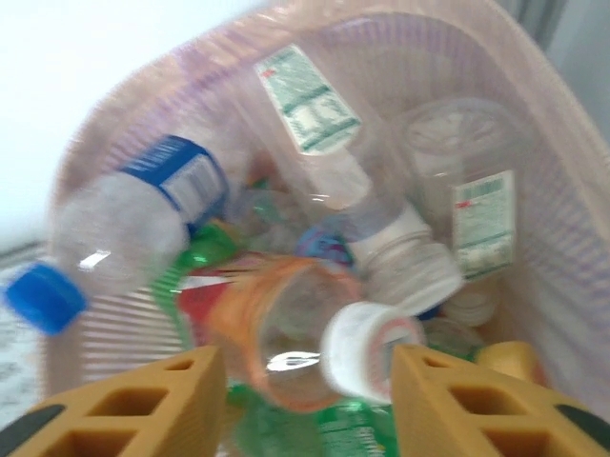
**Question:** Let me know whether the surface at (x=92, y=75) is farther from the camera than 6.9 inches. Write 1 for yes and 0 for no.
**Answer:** 1

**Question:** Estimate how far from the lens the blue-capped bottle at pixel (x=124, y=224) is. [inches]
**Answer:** 6.8 inches.

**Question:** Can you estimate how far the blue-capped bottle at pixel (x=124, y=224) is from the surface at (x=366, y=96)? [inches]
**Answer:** 7.1 inches.

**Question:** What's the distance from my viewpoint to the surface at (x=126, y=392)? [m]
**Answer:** 0.071 meters.

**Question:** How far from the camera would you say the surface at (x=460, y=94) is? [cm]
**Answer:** 21.4 centimeters.

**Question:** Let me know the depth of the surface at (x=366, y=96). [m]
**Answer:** 0.265 meters.

